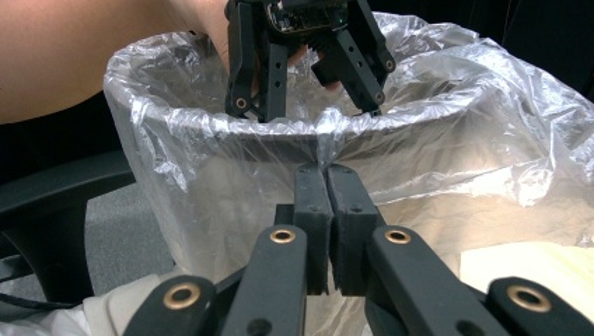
Question: How far is the surface at (299, 142) from the surface at (346, 191) (cm)?
Answer: 2.6 cm

Question: Given the surface at (299, 142) and the surface at (575, 84), return the one farther from the camera.
Answer: The surface at (575, 84)

Question: Estimate depth: the surface at (80, 198). Report lengths in cm.
Answer: 41.6 cm

